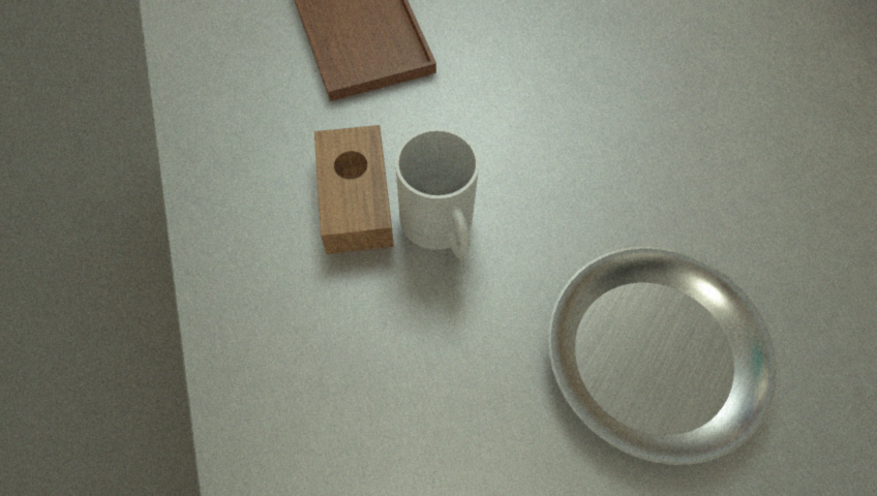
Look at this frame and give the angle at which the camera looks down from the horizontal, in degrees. 63
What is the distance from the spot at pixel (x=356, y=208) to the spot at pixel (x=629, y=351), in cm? 30.0
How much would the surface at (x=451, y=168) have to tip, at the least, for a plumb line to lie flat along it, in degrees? 0
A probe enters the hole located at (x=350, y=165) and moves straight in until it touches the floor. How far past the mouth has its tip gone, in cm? 2.9
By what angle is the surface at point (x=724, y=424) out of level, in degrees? 29
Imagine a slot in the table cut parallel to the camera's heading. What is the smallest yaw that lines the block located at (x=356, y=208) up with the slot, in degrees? 9
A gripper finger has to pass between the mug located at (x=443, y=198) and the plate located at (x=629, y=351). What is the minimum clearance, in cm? 9.4
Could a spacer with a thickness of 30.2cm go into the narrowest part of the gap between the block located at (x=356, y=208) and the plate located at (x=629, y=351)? no
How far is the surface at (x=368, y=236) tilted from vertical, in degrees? 1
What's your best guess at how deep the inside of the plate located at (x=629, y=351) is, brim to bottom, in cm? 2.3
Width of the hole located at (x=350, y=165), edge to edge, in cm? 3.5
